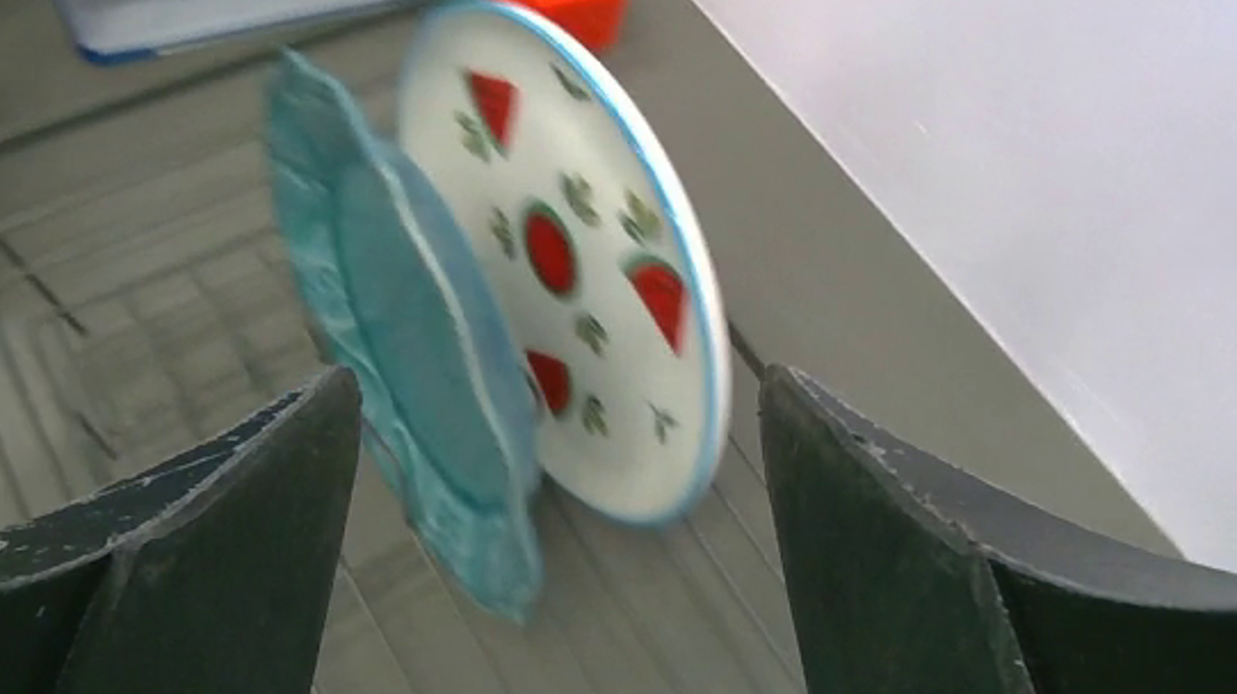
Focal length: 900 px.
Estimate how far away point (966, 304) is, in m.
0.502
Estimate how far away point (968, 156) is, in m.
0.460
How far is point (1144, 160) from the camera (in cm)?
38.6
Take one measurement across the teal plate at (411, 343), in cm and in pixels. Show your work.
True span: about 18.5 cm
Edge pixels: (288, 51), (533, 599)
Span in pixels = sqrt((533 - 288)^2 + (599 - 51)^2) = 600 px
